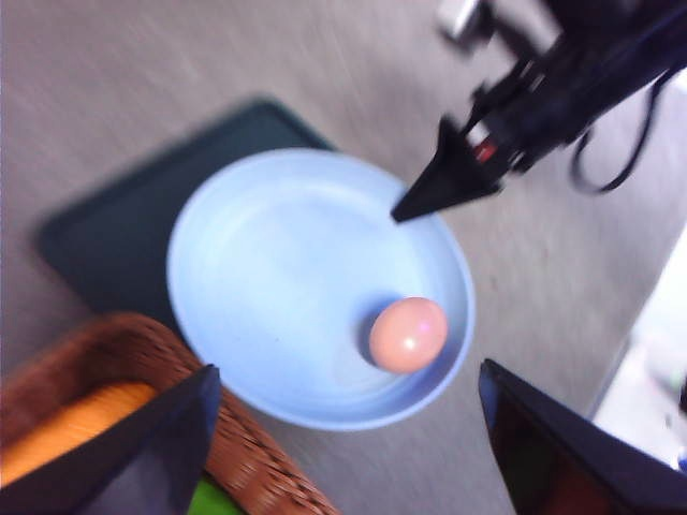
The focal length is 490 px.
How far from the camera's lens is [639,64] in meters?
0.281

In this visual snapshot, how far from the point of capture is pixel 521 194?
0.547 metres

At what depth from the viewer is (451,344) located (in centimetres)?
34.0

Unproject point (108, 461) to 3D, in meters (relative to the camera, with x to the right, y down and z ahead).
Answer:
(-0.040, 0.033, 0.079)

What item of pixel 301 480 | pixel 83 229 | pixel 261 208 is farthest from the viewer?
pixel 83 229

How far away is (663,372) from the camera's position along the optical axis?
465 millimetres

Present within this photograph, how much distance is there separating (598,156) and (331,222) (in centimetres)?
41.2

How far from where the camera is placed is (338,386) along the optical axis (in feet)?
1.072

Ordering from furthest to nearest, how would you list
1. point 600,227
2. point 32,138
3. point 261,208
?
point 600,227 → point 32,138 → point 261,208

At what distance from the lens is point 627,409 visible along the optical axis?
43.7cm

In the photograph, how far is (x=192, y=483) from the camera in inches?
4.22

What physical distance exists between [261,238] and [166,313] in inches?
3.97

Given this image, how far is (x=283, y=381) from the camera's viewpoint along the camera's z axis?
31.2 cm

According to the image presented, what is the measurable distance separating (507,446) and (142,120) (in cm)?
47.9

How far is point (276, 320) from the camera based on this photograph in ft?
1.103

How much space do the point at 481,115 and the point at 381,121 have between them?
0.798 ft

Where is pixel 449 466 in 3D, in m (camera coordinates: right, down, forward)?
(0.071, 0.161, 0.376)

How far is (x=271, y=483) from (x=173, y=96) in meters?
0.394

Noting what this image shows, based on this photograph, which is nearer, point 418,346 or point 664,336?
point 418,346

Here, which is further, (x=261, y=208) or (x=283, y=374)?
(x=261, y=208)

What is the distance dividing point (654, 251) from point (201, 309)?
0.493m

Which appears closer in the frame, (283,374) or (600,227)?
(283,374)

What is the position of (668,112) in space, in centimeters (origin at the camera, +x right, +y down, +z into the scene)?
(44.2, -20.6, 69.7)
